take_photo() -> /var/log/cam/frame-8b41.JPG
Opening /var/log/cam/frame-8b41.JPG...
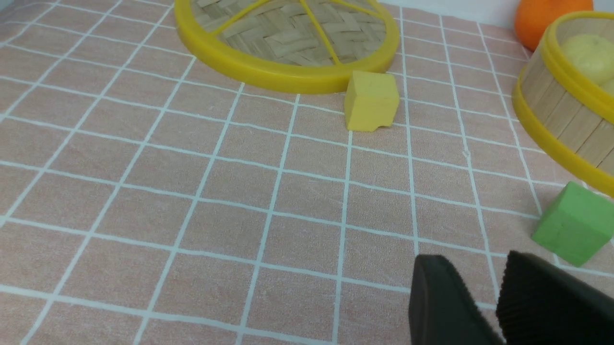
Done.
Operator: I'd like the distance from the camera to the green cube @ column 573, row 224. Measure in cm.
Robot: 27.6 cm.
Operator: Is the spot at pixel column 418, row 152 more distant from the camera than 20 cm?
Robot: Yep.
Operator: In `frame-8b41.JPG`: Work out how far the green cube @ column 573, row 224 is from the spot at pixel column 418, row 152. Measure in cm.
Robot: 11.7 cm.
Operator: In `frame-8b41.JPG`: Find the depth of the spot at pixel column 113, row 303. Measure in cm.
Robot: 21.7 cm.
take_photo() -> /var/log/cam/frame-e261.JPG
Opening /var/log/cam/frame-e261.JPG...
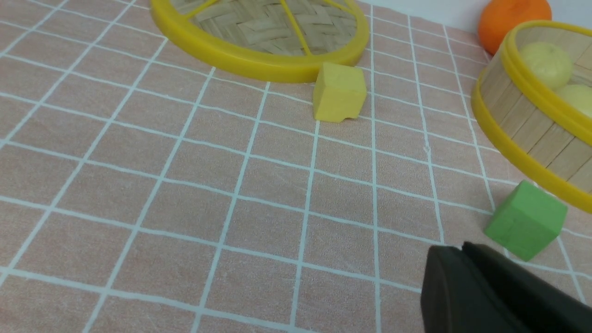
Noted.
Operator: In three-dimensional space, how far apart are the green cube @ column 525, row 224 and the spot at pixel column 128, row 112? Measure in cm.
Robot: 28.3 cm.
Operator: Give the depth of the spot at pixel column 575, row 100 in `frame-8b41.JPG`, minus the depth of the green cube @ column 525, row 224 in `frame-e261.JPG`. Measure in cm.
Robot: 5.6 cm.
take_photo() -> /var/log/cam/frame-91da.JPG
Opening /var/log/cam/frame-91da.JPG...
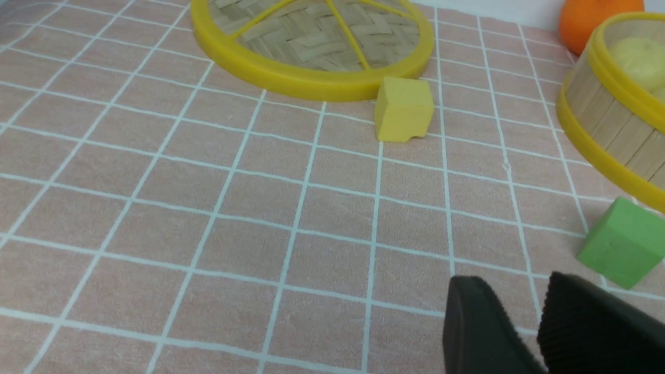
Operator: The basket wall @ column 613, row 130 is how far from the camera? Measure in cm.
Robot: 34.8 cm.
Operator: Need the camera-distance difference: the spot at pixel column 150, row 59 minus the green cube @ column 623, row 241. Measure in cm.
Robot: 9.3 cm.
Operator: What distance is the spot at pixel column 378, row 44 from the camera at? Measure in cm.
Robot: 40.0 cm.
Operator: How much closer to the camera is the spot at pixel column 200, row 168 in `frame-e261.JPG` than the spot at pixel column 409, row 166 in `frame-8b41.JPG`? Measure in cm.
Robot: 5.2 cm.
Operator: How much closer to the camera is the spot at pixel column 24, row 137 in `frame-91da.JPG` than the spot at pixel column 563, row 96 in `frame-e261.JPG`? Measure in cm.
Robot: 6.6 cm.
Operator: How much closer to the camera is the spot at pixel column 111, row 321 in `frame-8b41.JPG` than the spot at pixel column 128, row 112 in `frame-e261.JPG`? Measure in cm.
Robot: 8.5 cm.
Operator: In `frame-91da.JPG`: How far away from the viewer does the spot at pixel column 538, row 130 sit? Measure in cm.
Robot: 39.1 cm.
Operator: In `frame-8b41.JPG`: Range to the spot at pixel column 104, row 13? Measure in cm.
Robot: 40.2 cm.
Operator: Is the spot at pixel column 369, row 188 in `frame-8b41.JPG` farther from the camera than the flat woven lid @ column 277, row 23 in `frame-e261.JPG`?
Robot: Nope.
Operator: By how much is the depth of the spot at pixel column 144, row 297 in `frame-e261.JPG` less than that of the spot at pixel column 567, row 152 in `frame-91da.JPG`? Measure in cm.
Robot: 16.6 cm.
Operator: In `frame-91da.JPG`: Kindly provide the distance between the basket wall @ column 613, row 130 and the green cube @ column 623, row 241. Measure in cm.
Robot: 11.1 cm.
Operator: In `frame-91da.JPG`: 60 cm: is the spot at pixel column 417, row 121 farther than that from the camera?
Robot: Nope.
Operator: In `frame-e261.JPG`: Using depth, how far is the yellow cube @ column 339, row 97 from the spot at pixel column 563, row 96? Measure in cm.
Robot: 19.4 cm.
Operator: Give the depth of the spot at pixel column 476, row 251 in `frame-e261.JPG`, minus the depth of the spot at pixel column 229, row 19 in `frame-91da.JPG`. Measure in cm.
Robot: -28.0 cm.
